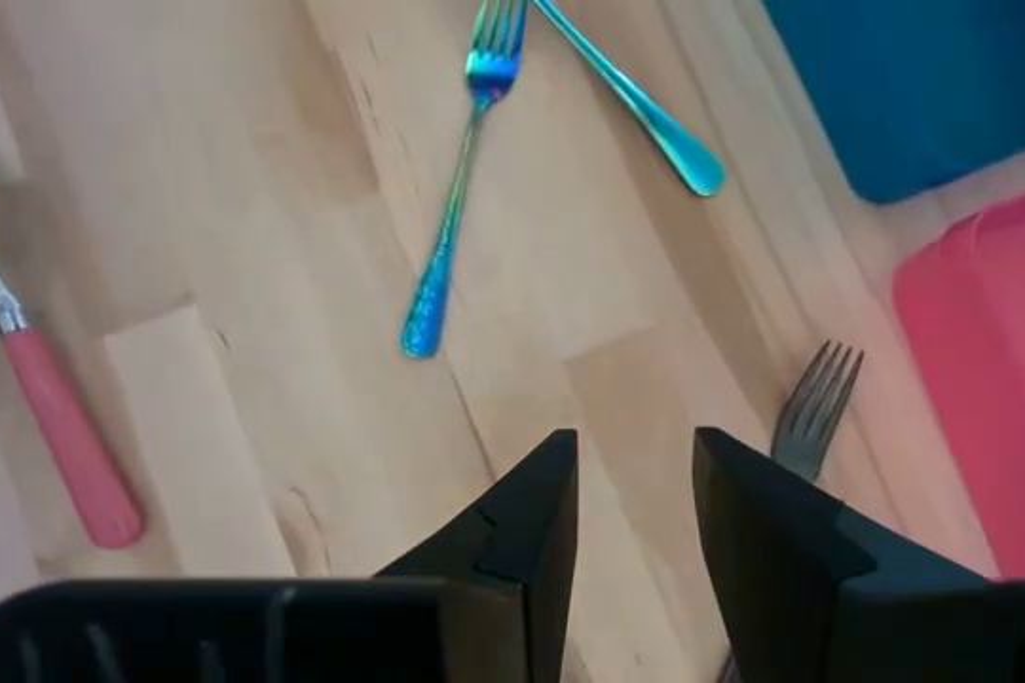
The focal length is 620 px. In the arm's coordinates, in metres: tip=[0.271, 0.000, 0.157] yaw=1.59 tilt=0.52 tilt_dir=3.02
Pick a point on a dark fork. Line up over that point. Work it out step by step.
Dark fork: at (813, 410)
Spot straight below the gripper: (579, 442)
Gap right in the image ≈ 0.109 m
Gap up in the image ≈ 0.015 m
Image right, in the arm's axes = (cos(yaw), sin(yaw)) = (cos(1.59), sin(1.59)) = (-0.019, 1.000)
Image up, in the arm's axes = (-sin(yaw), cos(yaw)) = (-1.000, -0.019)
Move = gap right × image right + gap up × image up = 0.109 × (-0.019, 1.000) + 0.015 × (-1.000, -0.019) = (-0.017, 0.109) m
New position = tip + move = (0.271, 0.000) + (-0.017, 0.109) = (0.254, 0.109) m
Length of the move = √((-0.017)² + 0.109²) = 0.110 m
Lined up to begin with (within 0.02 m)? 0.110 ≥ 0.02, so no
